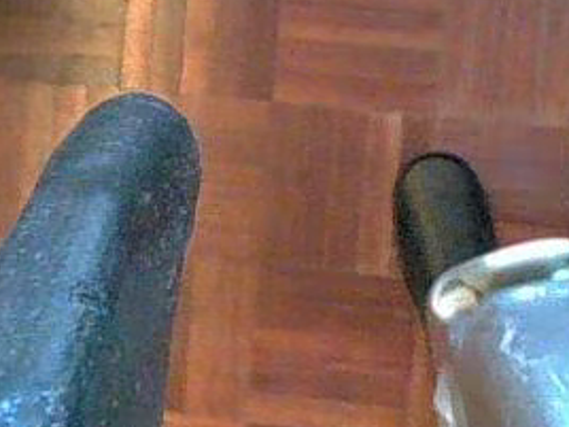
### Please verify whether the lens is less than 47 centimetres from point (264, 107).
no

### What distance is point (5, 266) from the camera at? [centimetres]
roughly 7.0 centimetres

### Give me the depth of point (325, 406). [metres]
roughly 0.715 metres

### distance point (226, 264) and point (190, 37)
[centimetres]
roughly 18.9 centimetres

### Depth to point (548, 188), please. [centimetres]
roughly 66.9 centimetres

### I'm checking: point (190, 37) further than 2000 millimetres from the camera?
no

